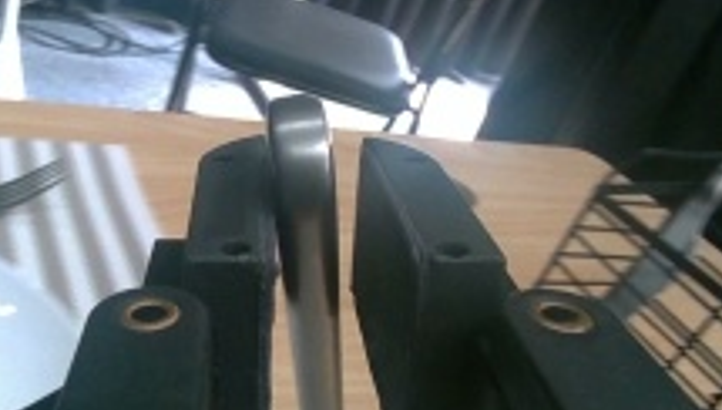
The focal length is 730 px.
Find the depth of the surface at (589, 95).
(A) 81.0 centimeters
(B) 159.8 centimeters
(B) 159.8 centimeters
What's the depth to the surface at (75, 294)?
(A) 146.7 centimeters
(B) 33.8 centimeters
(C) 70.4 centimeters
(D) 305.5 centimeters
(B) 33.8 centimeters
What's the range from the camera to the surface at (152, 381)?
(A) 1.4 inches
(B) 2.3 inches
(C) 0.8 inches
(B) 2.3 inches
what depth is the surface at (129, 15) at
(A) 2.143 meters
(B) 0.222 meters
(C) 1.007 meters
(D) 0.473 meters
(A) 2.143 meters
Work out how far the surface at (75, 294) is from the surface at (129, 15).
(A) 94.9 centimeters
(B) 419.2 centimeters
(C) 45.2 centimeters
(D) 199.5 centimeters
(D) 199.5 centimeters
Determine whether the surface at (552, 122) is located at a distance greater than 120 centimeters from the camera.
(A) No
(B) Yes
(B) Yes
